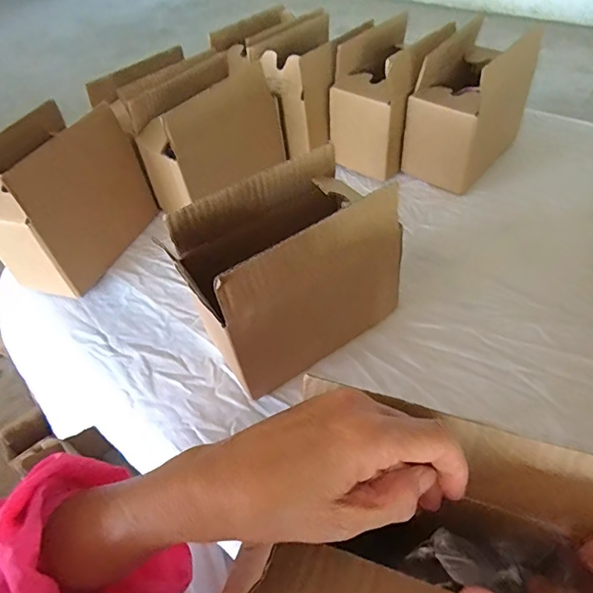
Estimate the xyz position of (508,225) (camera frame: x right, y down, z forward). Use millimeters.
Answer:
(261, -87, 576)

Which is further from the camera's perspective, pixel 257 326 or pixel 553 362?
pixel 553 362

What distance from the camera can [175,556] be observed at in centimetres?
28.3

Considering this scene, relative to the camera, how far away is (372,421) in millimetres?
204

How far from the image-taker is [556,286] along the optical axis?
0.499m

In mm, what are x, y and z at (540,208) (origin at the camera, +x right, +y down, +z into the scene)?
(308, -111, 592)

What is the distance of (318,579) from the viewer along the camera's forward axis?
0.758 ft

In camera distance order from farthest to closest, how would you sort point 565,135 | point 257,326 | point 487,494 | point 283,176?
point 565,135
point 283,176
point 257,326
point 487,494

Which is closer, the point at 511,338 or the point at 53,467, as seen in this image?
the point at 53,467

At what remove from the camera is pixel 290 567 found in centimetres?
23.6

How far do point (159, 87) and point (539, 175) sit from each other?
0.513 meters

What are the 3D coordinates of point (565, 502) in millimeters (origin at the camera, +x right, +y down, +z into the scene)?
(133, 102, 232)

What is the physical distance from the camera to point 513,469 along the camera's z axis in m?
0.236

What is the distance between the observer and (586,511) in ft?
0.754

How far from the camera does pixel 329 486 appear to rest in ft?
0.644

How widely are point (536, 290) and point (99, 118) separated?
0.513 m

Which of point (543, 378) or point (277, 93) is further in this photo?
point (277, 93)

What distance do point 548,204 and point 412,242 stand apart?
0.190 m

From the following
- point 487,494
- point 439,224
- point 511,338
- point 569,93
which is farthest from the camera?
point 569,93

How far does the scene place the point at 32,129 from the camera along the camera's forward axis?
55.2 cm

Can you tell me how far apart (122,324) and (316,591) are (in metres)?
0.377

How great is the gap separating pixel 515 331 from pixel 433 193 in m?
0.251

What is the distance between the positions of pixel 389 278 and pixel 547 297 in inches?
7.21
